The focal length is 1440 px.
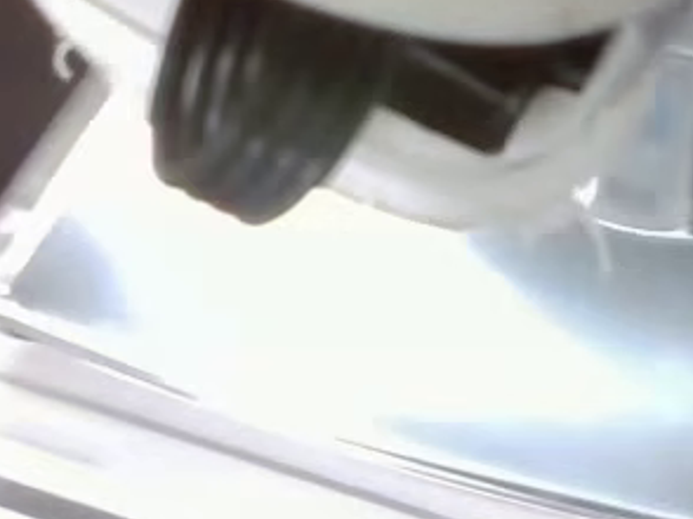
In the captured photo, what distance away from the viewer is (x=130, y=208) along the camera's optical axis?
0.34 metres

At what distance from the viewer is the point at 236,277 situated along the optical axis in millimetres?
334

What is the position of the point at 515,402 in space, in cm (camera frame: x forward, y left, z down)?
(31.1, -3.6, 3.1)

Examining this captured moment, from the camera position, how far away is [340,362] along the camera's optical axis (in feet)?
1.05

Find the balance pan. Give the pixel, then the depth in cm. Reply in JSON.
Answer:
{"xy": [434, 347], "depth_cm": 32.1}

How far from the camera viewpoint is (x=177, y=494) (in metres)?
0.32

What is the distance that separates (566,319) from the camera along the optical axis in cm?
32.6

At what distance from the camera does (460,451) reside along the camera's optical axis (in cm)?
30.2

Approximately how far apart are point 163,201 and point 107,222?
0.56 inches

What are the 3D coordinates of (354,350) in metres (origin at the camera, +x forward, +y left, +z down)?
(0.321, -0.002, 0.020)

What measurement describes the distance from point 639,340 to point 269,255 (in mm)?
88

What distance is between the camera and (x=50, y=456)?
0.33 meters

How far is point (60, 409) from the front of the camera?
0.33 meters

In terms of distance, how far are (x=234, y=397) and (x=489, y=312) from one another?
0.06m

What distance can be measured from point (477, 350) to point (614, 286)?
0.126ft
